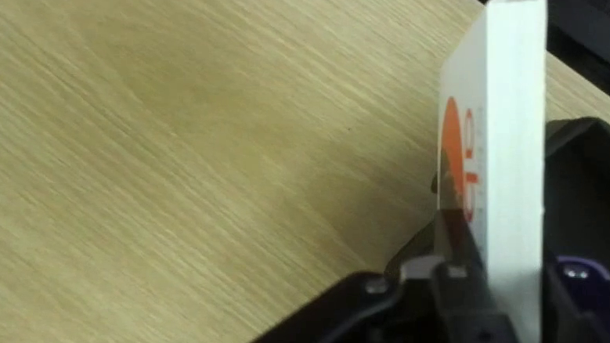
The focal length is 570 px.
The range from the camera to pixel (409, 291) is 13 centimetres.
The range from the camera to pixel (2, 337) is 38 centimetres.
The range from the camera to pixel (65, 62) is 37 centimetres.
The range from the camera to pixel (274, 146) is 35 centimetres.
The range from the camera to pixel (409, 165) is 33 centimetres.
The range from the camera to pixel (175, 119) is 36 centimetres.
